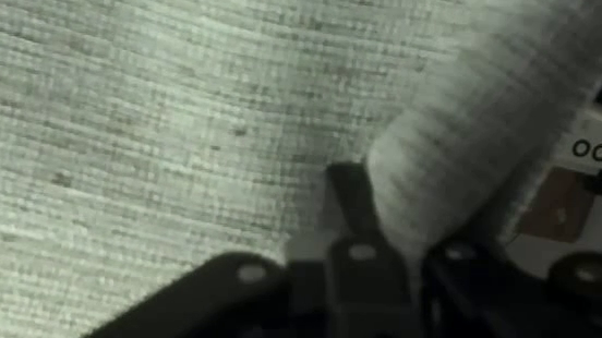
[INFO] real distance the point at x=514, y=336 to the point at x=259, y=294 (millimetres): 35
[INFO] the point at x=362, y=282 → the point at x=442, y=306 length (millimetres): 13
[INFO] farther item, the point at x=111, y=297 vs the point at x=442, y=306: point at x=111, y=297
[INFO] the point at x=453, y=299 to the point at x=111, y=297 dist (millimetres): 98
